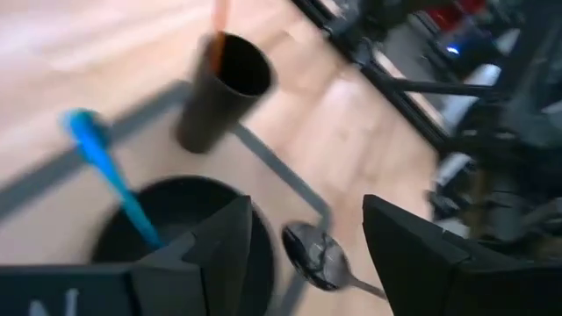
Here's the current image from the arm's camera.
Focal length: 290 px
**From the fingertips, how far forward (along the gripper axis) is the orange stick (cm)? Answer in JSON.**
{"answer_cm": 19.7}

**State whether the orange stick appears left or right of the gripper. Answer in JSON.**
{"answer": "left"}

**Homework: in the wrist camera image, how far above or below the gripper axis is the orange stick (cm)? Answer in JSON. Use signs: + is down.**
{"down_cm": -5.6}

